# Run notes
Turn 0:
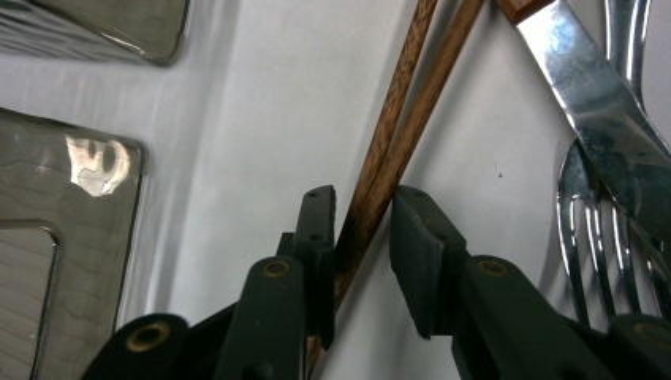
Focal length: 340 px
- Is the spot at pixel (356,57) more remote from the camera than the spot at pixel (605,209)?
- yes
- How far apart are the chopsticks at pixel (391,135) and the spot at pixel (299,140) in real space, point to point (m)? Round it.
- 0.04 m
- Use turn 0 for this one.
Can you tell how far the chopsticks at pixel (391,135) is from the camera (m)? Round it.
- 0.09 m
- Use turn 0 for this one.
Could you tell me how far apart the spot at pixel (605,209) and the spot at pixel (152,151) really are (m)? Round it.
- 0.16 m
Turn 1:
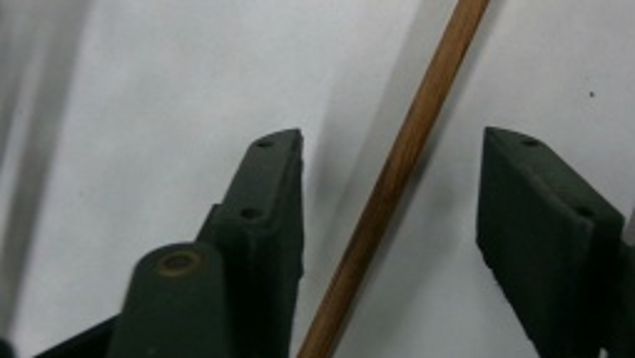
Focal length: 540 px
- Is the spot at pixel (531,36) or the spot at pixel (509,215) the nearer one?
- the spot at pixel (509,215)
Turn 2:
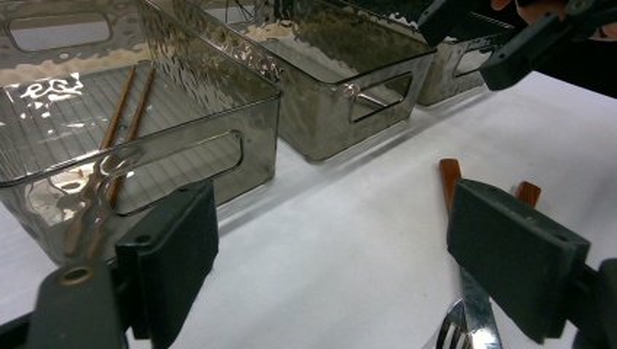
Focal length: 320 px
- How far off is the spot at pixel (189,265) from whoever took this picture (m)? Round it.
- 0.08 m
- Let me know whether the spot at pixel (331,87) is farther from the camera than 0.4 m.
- no
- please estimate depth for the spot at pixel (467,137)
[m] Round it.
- 0.34 m
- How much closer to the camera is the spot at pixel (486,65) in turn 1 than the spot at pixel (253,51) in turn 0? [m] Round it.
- 0.02 m
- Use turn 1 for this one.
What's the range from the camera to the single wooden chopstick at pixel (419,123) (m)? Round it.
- 0.12 m
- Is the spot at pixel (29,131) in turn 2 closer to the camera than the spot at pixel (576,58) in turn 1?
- no
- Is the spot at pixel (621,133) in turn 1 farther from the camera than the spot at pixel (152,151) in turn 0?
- no
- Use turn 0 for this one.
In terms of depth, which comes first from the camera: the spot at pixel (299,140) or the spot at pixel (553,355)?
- the spot at pixel (553,355)
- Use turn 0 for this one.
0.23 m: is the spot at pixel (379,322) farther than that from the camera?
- no
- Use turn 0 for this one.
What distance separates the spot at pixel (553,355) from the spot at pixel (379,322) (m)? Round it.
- 0.07 m
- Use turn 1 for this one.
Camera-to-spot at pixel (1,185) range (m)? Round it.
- 0.13 m
